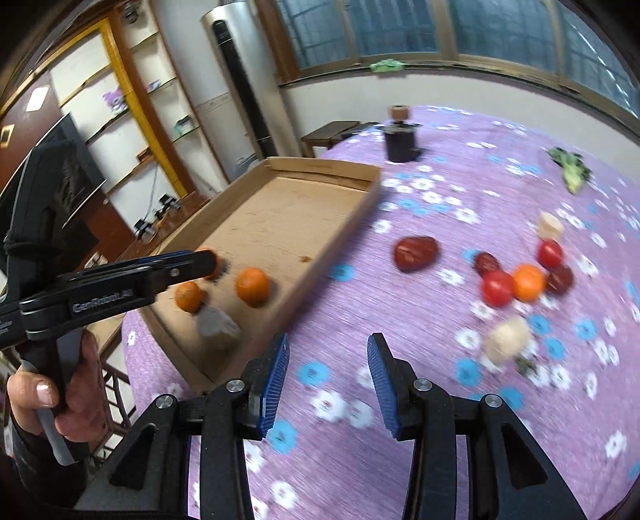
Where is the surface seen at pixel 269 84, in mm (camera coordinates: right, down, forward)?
(-430, -1427, 1393)

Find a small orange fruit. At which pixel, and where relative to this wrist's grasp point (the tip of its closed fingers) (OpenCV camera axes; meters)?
(529, 282), offset (0.165, -0.031, 0.022)

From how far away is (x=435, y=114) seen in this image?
0.50m

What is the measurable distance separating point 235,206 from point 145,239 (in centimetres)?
165.1

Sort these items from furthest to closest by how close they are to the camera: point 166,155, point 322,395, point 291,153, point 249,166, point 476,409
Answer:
point 249,166 > point 291,153 > point 166,155 > point 322,395 > point 476,409

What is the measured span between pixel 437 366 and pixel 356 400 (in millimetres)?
63

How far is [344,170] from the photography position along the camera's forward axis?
308 mm

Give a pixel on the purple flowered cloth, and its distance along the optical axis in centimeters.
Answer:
(385, 470), 11.8 centimeters

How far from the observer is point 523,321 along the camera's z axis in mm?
133

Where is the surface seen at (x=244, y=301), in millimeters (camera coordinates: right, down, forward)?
(-77, 24, 221)

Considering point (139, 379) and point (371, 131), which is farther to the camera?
point (371, 131)

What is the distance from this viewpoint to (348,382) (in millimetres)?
167

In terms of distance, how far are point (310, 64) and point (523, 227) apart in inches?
82.69

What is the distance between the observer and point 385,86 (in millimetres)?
1114

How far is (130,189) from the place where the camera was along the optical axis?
136.2cm

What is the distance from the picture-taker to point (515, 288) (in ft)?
0.52

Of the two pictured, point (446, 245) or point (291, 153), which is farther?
point (291, 153)

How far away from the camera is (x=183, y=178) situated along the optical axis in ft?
5.24
